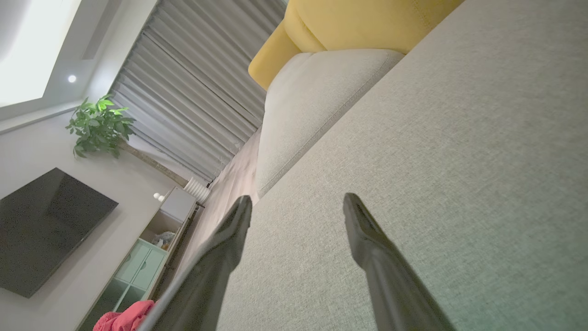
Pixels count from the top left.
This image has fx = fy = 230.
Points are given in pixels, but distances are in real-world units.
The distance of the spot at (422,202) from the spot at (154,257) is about 2599 millimeters.
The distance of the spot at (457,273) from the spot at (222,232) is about 145 millimeters.
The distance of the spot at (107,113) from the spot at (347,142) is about 3584 millimeters.
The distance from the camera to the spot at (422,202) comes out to 180 millimeters.
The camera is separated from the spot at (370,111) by 335 millimeters.
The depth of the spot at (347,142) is 321 millimeters.
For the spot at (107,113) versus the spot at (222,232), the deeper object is the spot at (107,113).
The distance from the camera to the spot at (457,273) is 139 millimeters.
